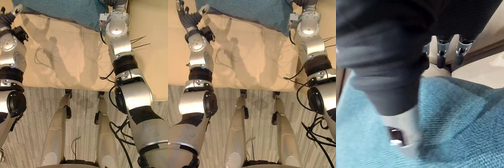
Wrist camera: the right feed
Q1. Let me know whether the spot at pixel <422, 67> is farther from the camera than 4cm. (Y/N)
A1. Y.

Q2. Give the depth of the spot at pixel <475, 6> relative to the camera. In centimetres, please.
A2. 5.3cm.

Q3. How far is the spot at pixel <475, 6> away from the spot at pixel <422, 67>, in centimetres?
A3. 4.0cm.

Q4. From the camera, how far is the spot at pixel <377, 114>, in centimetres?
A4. 14.2cm.

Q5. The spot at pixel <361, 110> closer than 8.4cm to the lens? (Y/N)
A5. N.

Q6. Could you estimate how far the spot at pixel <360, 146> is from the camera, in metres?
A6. 0.125m.

